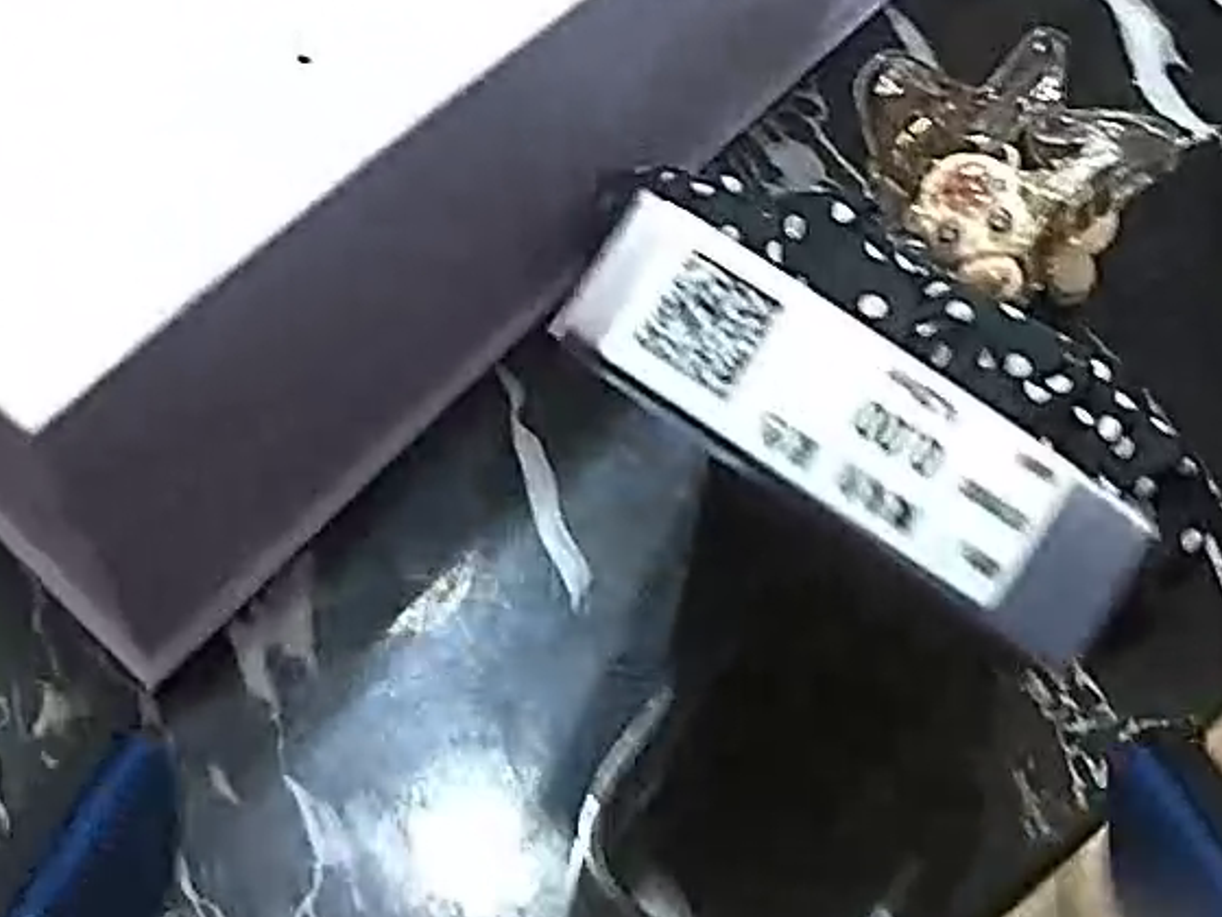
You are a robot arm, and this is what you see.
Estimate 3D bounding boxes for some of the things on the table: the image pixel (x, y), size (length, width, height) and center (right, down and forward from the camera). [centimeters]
- small plastic wrapped trinket: [1020, 191], [4.6, 4.5, 3.3], [5.6, -4.1, 20.5] cm

